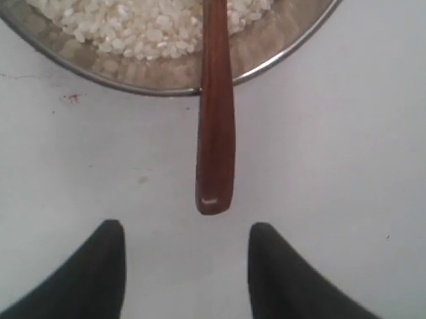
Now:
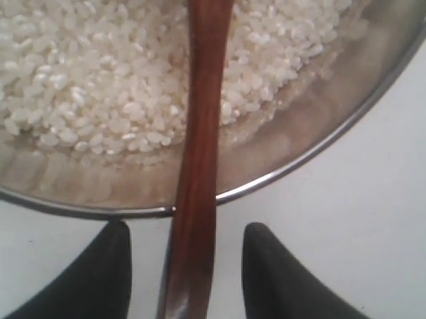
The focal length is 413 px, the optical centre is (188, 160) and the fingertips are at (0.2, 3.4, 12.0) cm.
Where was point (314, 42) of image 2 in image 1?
out of view
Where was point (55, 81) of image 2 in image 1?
out of view
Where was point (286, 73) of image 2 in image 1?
out of view
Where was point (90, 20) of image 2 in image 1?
out of view
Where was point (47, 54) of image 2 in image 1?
out of view
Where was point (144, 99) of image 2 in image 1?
[171, 13]
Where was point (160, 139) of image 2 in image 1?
[185, 46]
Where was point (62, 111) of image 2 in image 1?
[113, 23]
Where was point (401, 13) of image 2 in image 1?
out of view
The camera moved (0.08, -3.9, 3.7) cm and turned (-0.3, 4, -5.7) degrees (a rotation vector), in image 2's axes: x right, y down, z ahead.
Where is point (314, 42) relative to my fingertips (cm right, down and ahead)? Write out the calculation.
In image 1: out of view, so can't triangulate
Depth ≈ 12.4 cm
Right of the camera = (x − centre x) × depth ÷ focal length = (314 − 188) × 12.4 ÷ 413 = 3.8 cm
Down from the camera = (y − centre y) × depth ÷ focal length = (42 − 160) × 12.4 ÷ 413 = -3.5 cm
From the fingertips = (right, down, depth) − fingertips = (3.8, -3.5, 12.4) − (0.2, 3.4, 12.0) = (3.6, -6.9, 0.4) cm
Between the fingers? no
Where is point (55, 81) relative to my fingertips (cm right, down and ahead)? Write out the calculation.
In image 1: out of view, so can't triangulate
Depth ≈ 10.3 cm
Right of the camera = (x − centre x) × depth ÷ focal length = (55 − 188) × 10.3 ÷ 413 = -3.3 cm
Down from the camera = (y − centre y) × depth ÷ focal length = (81 − 160) × 10.3 ÷ 413 = -2.0 cm
From the fingertips = (right, down, depth) − fingertips = (-3.3, -2.0, 10.3) − (0.2, 3.4, 12.0) = (-3.5, -5.4, -1.7) cm
Between the fingers? no
